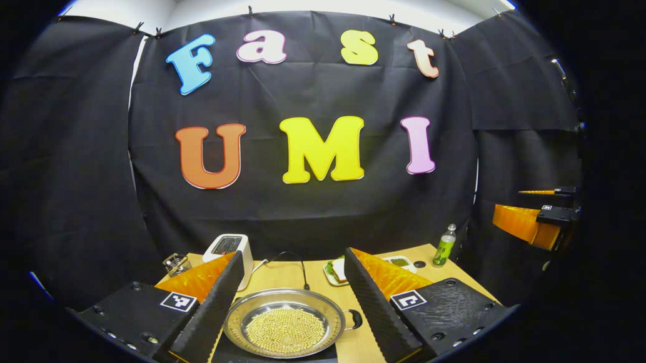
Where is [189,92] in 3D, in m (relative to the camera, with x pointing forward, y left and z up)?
(0.635, 0.565, 0.430)

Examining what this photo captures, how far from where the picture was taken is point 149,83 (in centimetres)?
55.8

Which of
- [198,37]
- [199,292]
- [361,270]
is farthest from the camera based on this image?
[198,37]

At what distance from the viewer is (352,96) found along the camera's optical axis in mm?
771

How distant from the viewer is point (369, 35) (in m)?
0.700

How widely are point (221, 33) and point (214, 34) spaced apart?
0.033 m

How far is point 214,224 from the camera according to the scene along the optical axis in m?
0.754

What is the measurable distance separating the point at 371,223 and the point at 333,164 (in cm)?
35.4

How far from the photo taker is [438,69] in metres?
0.705

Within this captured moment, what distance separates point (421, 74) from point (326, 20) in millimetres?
535

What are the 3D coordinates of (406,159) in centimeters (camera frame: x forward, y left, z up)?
(82.5, -37.3, 10.2)

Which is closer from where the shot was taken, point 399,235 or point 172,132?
point 172,132

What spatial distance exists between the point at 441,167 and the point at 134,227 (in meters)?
1.441

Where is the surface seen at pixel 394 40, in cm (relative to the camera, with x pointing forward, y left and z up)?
(69.5, -38.5, 75.3)

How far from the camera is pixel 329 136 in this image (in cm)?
78.8

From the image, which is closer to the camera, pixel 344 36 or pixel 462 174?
pixel 344 36

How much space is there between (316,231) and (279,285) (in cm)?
31.2

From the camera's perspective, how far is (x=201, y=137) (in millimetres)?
685

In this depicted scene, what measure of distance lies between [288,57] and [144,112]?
73.4cm

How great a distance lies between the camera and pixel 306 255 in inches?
33.20

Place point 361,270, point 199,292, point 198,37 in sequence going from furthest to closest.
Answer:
1. point 198,37
2. point 361,270
3. point 199,292

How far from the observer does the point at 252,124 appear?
724mm

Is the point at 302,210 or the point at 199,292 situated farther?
the point at 302,210
